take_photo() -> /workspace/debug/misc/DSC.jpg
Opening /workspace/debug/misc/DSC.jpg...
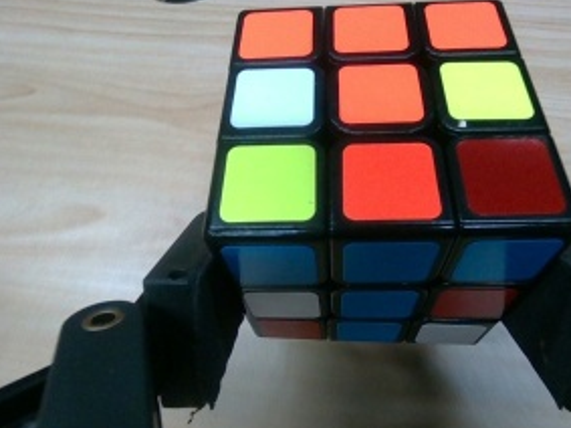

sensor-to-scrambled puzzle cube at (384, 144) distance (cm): 6.7
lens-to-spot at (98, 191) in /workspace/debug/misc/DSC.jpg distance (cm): 18.1
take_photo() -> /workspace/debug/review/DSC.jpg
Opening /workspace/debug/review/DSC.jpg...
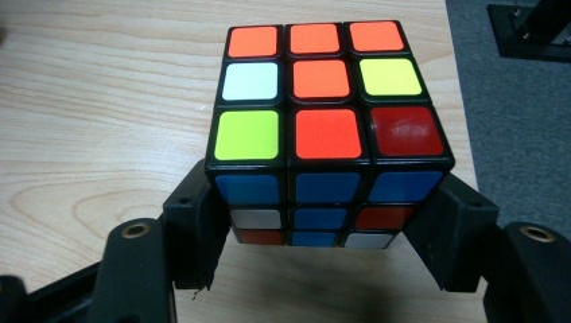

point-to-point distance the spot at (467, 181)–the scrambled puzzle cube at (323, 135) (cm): 9.6
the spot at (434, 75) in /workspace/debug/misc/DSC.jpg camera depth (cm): 7.2
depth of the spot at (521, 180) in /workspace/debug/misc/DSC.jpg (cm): 6.1
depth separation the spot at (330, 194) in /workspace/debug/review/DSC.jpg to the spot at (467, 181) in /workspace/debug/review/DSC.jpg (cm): 5.8
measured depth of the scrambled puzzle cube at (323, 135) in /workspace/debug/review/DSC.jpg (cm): 6.2
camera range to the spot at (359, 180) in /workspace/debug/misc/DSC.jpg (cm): 6.4
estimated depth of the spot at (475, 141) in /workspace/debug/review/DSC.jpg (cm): 88.5
